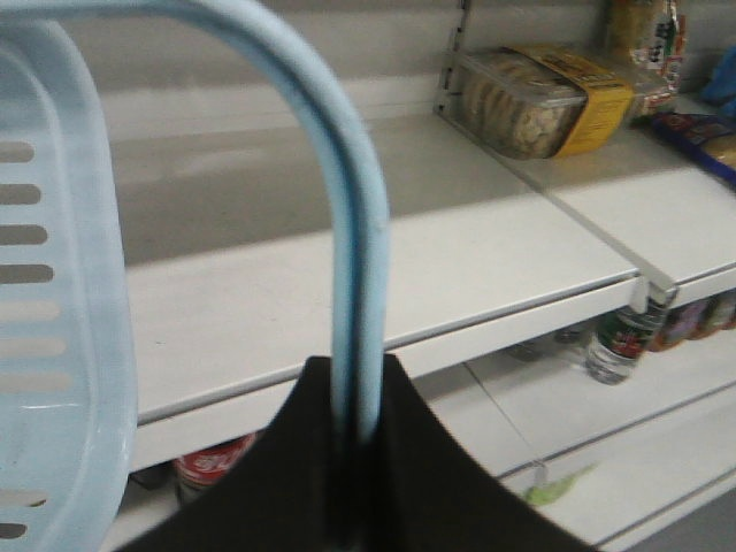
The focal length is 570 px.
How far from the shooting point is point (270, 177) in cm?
54.8

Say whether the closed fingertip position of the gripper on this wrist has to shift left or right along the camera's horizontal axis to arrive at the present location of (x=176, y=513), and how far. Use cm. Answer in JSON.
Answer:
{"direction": "left", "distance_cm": 2.0}

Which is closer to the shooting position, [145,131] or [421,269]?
[421,269]

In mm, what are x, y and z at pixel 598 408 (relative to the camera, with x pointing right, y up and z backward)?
(310, -203, -731)

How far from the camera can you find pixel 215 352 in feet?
1.241

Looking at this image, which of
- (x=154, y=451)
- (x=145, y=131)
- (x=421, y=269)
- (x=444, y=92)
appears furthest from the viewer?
(x=444, y=92)

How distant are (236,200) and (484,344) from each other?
0.822 ft

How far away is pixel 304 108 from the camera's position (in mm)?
88

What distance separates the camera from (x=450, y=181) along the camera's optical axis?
585 mm

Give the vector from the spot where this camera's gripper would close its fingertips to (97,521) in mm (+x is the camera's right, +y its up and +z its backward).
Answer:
(-105, -80, -111)

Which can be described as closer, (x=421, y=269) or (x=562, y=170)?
(x=421, y=269)

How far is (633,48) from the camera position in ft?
2.435

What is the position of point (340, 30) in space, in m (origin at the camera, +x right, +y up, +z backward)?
(-0.016, 0.244, -0.633)

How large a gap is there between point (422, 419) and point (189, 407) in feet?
0.988

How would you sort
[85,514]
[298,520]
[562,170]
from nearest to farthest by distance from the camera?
[298,520]
[85,514]
[562,170]

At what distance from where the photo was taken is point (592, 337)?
0.732 meters

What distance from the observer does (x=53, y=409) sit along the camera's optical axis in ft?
0.846

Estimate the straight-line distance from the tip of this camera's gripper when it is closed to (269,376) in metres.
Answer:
0.267

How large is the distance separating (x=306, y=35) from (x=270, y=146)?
131 mm

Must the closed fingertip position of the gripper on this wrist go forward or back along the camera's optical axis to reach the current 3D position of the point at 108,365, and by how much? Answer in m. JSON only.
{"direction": "forward", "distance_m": 0.140}

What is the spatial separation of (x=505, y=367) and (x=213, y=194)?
477 mm

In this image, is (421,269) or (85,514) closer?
(85,514)

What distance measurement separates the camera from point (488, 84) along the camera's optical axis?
0.681 metres

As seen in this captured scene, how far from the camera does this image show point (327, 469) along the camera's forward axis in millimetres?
75

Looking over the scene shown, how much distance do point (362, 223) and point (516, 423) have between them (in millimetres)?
687

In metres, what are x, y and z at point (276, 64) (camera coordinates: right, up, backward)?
(-0.012, 0.027, -0.084)

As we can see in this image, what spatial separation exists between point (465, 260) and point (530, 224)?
0.100 metres
